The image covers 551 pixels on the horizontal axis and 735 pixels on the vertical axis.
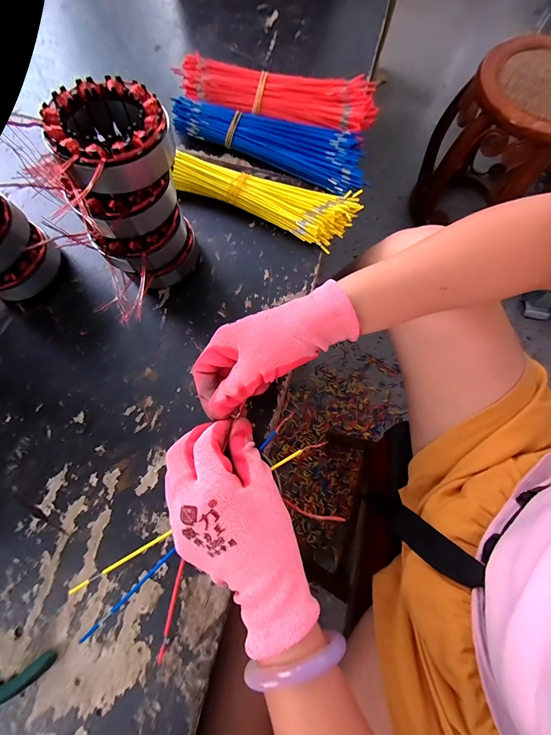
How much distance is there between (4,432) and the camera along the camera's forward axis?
0.314 m

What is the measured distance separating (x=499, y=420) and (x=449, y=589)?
0.592ft

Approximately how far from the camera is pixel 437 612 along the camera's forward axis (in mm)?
293

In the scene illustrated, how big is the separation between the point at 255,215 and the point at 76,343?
9.89 inches

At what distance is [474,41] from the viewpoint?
43.38 inches

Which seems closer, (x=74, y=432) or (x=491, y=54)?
(x=74, y=432)

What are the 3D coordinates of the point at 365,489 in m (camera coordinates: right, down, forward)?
(0.144, 0.195, 0.496)

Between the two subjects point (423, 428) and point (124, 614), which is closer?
point (124, 614)

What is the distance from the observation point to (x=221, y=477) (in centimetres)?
20.9

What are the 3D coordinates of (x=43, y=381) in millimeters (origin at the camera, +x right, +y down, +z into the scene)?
(-244, 15, 326)

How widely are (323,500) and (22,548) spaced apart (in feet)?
2.179

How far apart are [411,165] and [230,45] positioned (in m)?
0.880

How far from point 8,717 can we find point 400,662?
353 millimetres

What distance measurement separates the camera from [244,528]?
0.200m

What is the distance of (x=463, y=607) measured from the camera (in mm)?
291

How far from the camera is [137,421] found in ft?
1.031

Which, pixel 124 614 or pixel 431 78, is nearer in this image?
pixel 124 614

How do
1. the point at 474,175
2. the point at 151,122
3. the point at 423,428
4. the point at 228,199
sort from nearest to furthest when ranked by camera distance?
the point at 151,122, the point at 228,199, the point at 423,428, the point at 474,175

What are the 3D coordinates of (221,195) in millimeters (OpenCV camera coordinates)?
(-64, -201, 364)

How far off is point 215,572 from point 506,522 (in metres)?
0.274

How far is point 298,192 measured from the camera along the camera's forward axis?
36.5 centimetres

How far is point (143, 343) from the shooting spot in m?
0.337

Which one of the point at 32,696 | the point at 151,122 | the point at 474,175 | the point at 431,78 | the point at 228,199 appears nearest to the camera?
the point at 151,122
